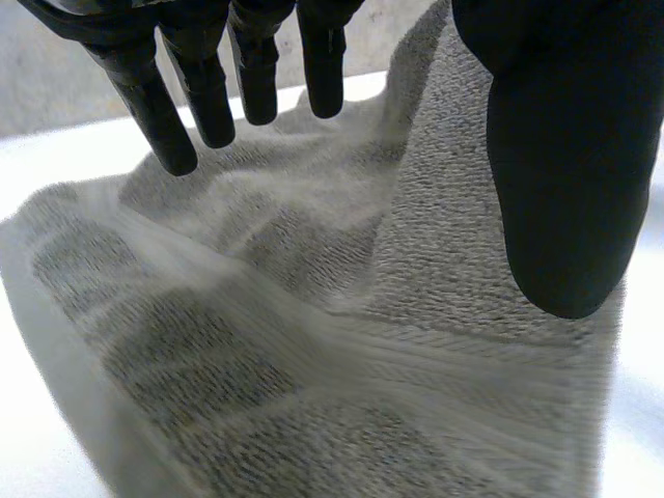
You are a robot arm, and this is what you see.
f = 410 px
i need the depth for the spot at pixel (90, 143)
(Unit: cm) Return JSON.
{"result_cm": 53.0}
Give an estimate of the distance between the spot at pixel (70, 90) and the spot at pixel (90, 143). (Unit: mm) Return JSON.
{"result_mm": 173}
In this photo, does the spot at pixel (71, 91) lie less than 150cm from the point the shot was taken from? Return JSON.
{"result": true}
